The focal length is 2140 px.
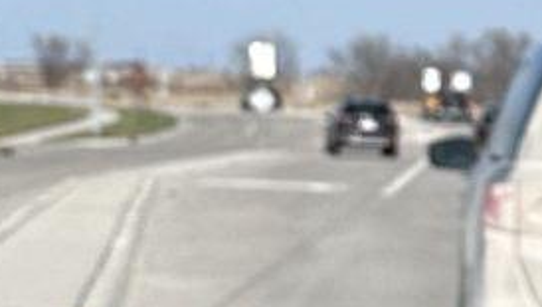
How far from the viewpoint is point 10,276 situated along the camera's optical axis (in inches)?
644

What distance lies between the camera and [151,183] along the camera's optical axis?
30.7 metres

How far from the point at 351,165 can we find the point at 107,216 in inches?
808

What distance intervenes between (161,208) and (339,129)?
3047 centimetres

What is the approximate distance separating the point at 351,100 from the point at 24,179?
21.3 m

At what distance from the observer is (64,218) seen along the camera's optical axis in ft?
74.3

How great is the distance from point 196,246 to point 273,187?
36.6 ft

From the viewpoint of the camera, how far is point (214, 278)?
60.2 ft

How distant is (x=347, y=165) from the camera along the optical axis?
43351 millimetres

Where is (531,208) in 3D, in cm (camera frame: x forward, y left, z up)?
(1006, -123, -26)

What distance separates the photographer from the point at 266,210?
27.0 meters

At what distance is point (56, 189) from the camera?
95.4 feet

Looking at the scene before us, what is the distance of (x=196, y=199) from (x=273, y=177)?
280 inches

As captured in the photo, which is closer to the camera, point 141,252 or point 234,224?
point 141,252

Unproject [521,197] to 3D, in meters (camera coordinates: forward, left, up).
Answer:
(10.08, -1.18, -0.21)

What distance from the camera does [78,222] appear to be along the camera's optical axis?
2213 cm

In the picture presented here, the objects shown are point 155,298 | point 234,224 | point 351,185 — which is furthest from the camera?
point 351,185

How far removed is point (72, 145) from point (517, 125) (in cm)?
5796

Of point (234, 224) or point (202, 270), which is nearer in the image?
point (202, 270)

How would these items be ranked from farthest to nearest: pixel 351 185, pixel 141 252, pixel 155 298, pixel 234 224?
1. pixel 351 185
2. pixel 234 224
3. pixel 141 252
4. pixel 155 298

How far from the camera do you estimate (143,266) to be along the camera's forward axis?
1910 centimetres

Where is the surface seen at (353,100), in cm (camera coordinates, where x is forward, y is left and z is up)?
(5856, -225, 146)
